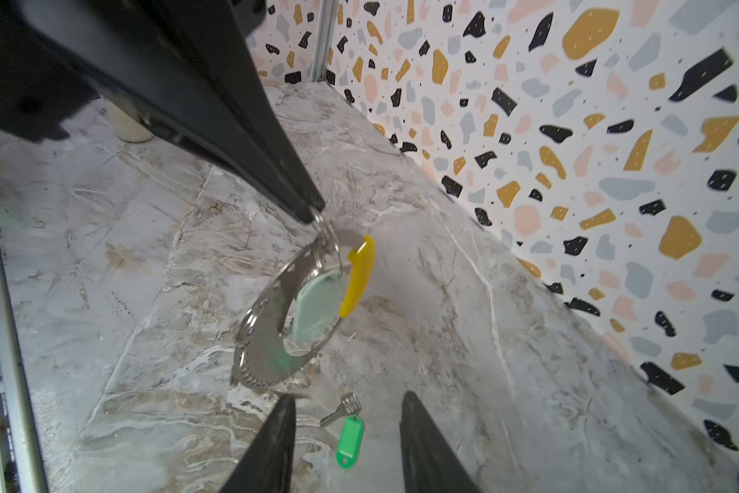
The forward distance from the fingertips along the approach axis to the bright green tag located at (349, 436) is 5.1 in.
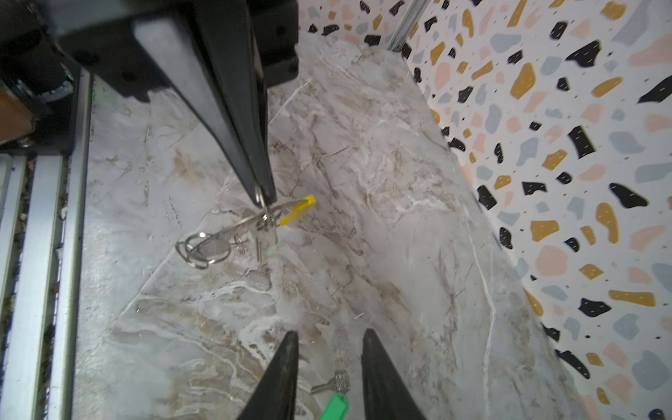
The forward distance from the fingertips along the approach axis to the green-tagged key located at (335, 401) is 3.7 in.
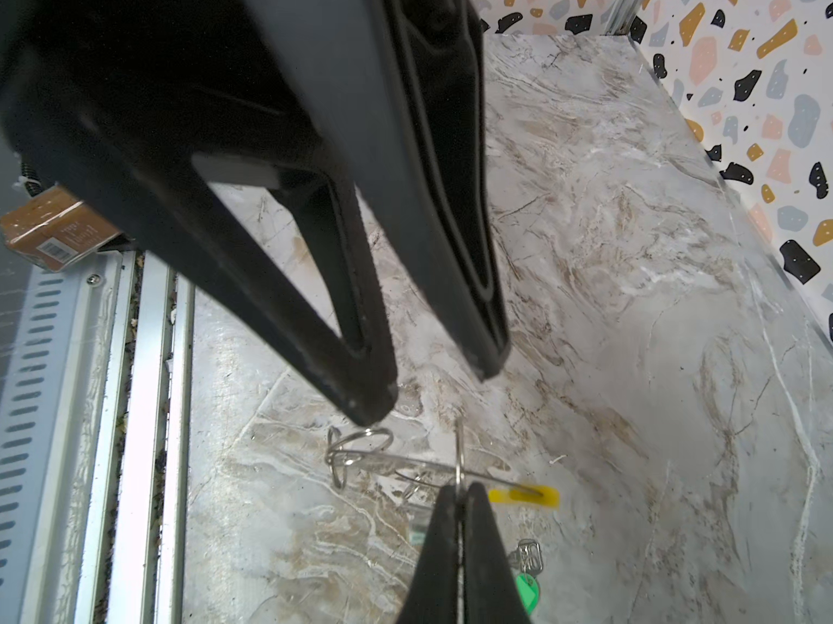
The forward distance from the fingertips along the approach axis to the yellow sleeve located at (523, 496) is 5.9 in.
